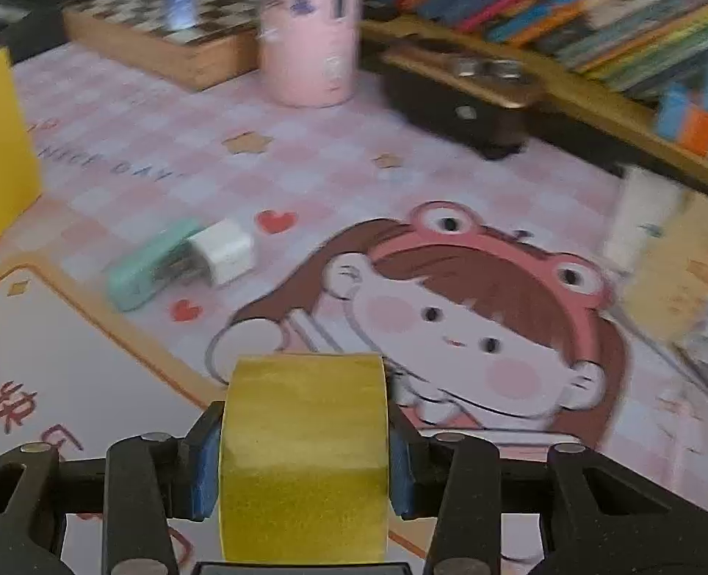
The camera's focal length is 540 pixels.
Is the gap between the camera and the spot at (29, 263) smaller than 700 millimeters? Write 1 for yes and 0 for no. 1
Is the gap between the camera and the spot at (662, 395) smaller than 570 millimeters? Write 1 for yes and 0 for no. 1
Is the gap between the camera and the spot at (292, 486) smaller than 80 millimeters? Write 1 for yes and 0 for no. 0
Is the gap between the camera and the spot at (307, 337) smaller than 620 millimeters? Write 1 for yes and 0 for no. 1
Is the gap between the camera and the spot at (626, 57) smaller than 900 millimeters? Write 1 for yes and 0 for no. 1
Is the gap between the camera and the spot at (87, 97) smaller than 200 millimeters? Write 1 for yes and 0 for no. 0
